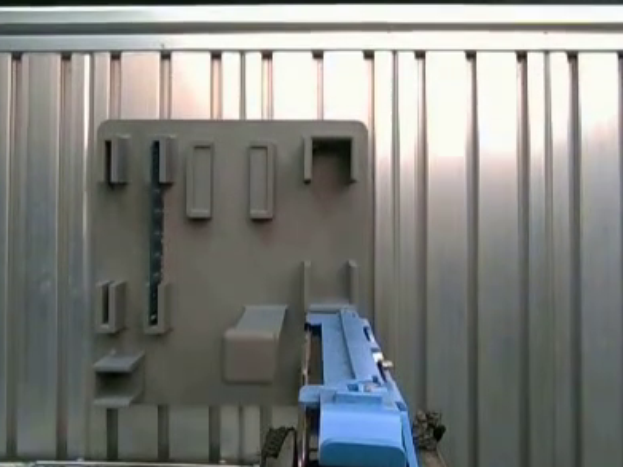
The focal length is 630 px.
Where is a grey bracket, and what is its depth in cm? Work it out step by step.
Location: (244, 241)
Edge pixels: (231, 121), (231, 404)
Span in pixels = 404 − 121 = 283 px
Physical span ≈ 21.4 cm
Depth = focal length × physical span / span in pixels = 630 × 21.4 / 283 = 47.6 cm
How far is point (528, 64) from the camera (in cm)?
49.0
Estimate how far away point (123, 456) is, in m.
0.482
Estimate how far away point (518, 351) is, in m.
0.483
